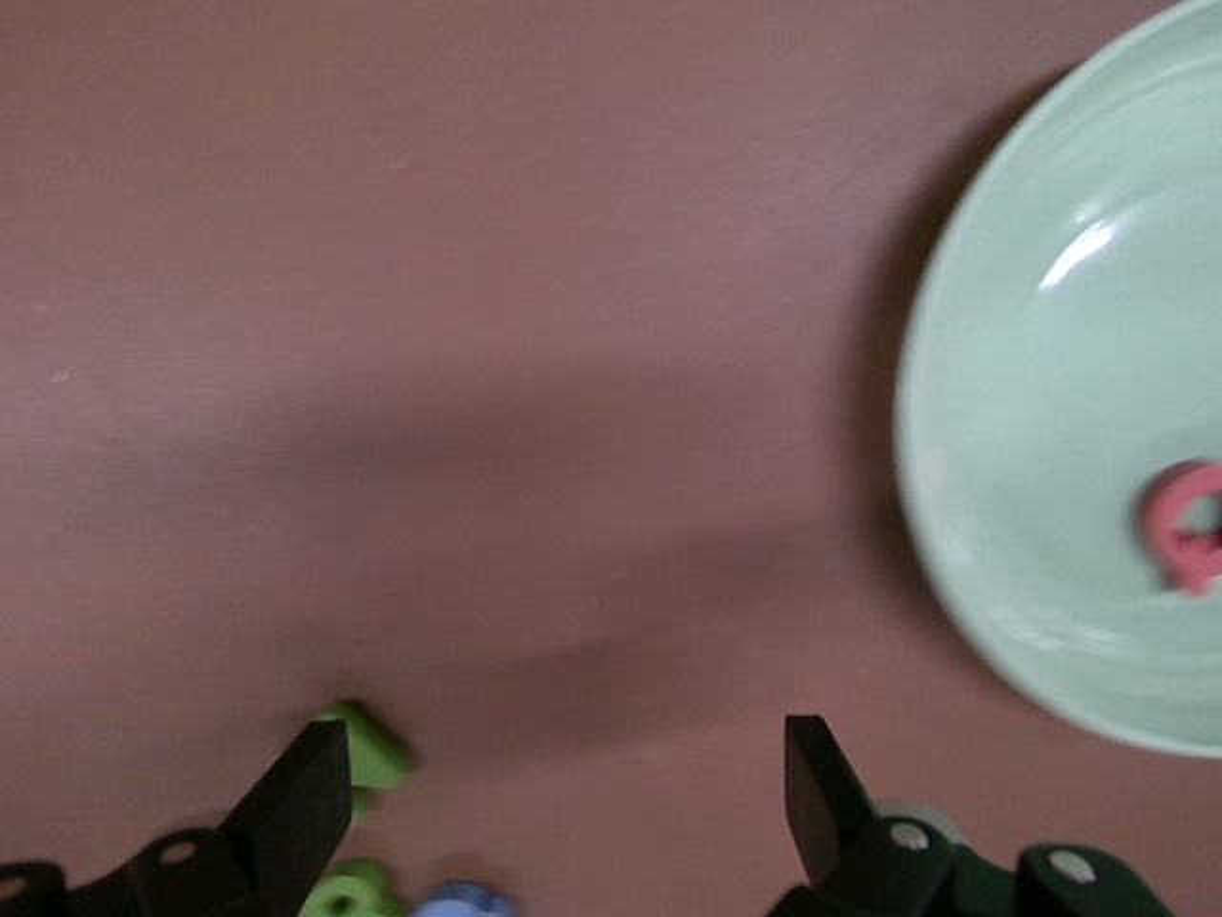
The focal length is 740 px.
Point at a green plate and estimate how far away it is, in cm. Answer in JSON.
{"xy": [1032, 423], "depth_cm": 20.8}
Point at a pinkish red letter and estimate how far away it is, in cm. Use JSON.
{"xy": [1188, 526], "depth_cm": 21.1}
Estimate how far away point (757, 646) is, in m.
0.226
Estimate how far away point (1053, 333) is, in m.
0.204
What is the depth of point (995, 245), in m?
0.197
